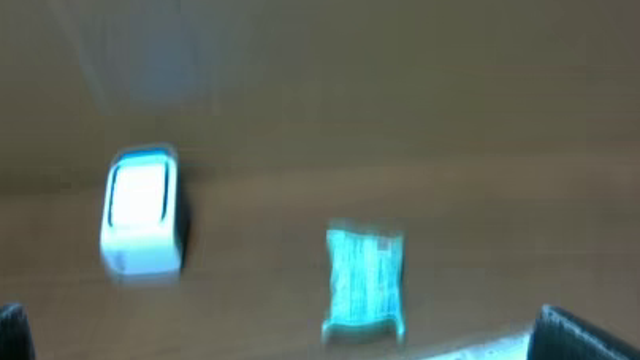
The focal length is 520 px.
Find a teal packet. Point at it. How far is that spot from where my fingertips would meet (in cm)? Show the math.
Where the fingertips would meet: at (276, 334), depth ≈ 9.5 cm
Teal packet: at (365, 313), depth ≈ 50.4 cm
Forward = object depth - fingertip depth = 50.4 - 9.5 = 40.9 cm
Right of the fingertips ≈ 8.7 cm
Down from the fingertips ≈ 13.0 cm
Total distance = sqrt(forward^2 + right^2 + down^2) = sqrt(40.9^2 + 8.7^2 + 13.0^2) = 43.8 cm
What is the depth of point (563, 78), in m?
0.59
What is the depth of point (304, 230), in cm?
62.8
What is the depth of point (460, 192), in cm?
62.8
